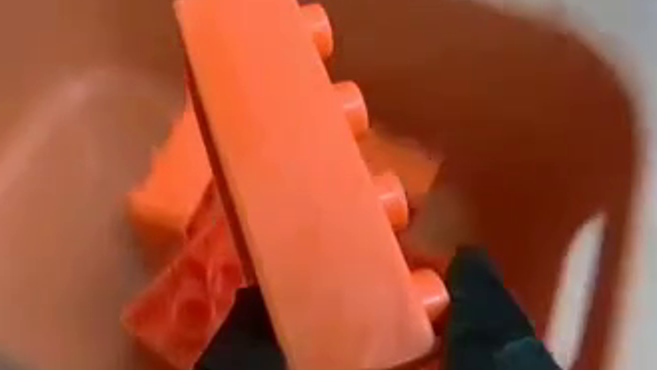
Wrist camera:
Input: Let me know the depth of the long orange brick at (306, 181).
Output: Its depth is about 9.4 centimeters.
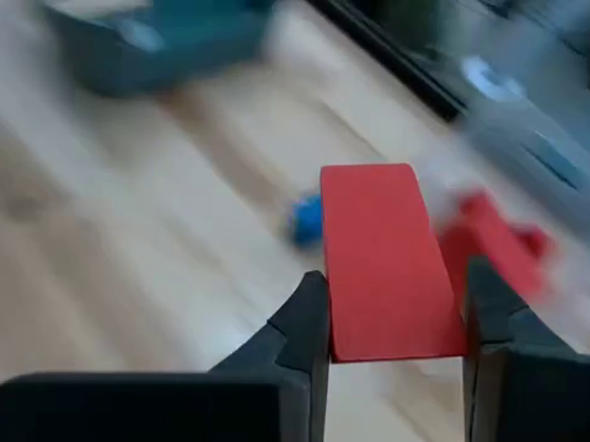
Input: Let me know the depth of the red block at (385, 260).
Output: Its depth is about 9.8 centimeters.
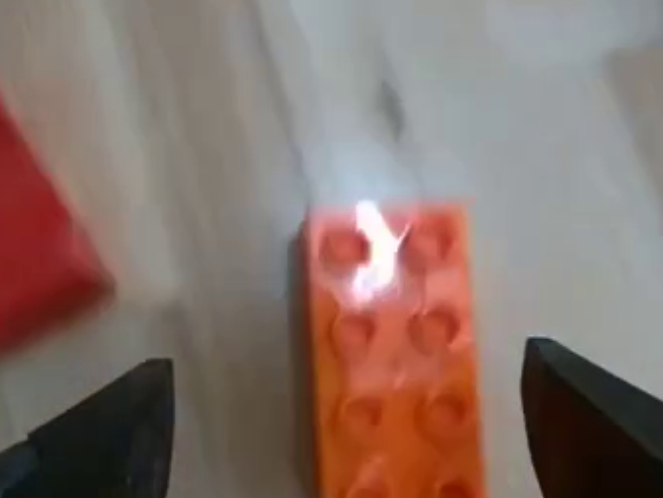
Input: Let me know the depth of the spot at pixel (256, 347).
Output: Its depth is about 14.1 centimeters.
